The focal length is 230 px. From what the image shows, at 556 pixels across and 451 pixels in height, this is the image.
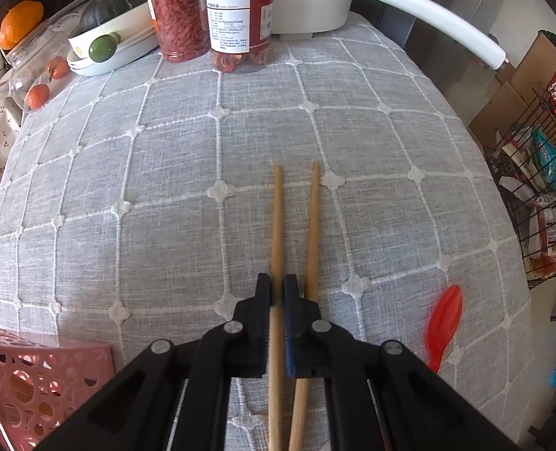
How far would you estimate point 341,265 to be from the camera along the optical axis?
12.9cm

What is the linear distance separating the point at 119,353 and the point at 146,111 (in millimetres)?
188

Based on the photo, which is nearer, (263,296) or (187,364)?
(187,364)

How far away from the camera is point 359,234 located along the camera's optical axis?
0.136 meters

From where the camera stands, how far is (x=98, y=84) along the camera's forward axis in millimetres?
178

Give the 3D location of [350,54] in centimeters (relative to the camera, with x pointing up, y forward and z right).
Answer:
(19.3, 20.2, 8.2)

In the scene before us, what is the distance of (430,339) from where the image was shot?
10.9 cm

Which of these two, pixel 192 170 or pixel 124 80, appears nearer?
pixel 192 170

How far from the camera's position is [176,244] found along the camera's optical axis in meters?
0.128

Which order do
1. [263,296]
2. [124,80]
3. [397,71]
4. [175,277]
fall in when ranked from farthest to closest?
[397,71] > [124,80] > [175,277] > [263,296]

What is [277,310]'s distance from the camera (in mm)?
117

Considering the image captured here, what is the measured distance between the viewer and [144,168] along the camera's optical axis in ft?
0.471

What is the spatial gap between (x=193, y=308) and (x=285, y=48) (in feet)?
0.839

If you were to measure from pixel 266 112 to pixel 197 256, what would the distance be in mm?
118

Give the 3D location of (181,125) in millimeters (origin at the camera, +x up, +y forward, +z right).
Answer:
(78, 158, -74)

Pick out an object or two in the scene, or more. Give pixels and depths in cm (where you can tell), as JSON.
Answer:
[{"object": "grey checked tablecloth", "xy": [154, 213], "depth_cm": 13.4}, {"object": "pink perforated basket", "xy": [40, 383]}]

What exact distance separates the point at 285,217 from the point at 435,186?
12.3 cm

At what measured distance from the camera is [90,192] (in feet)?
0.443
